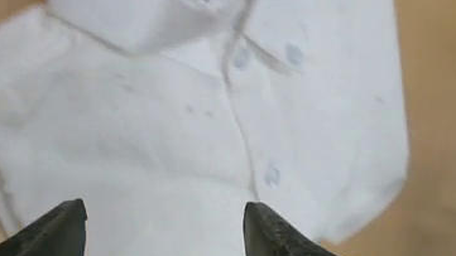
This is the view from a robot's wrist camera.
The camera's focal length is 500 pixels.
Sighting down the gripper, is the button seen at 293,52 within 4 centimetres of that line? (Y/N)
N
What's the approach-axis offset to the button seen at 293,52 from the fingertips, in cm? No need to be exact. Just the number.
15
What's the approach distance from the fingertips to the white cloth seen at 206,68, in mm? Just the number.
116
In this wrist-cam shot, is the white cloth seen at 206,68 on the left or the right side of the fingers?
right
